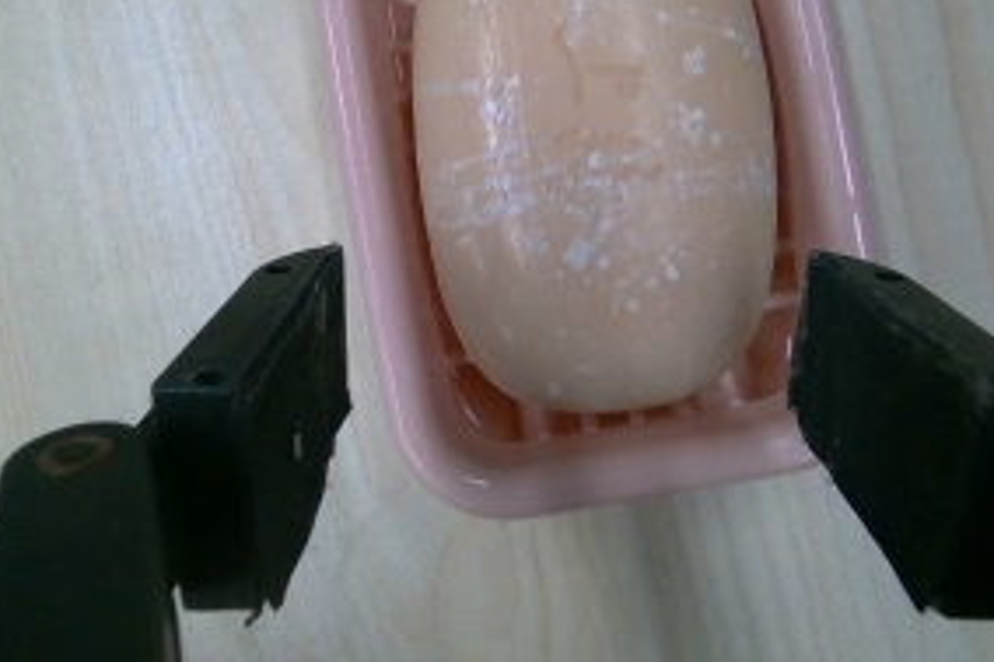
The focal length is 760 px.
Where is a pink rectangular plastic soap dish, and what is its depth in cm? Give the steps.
Location: (509, 460)
Edge pixels: (346, 183), (846, 117)
Size in pixels = √((846 − 346)² + (183 − 117)²) = 504 px
Real size ≈ 8.4 cm
Distance from the camera = focal length × real size ÷ size in pixels = 760 × 8.4 ÷ 504 = 12.7 cm
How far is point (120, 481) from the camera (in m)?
0.061
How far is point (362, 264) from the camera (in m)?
0.129
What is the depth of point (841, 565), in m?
0.155
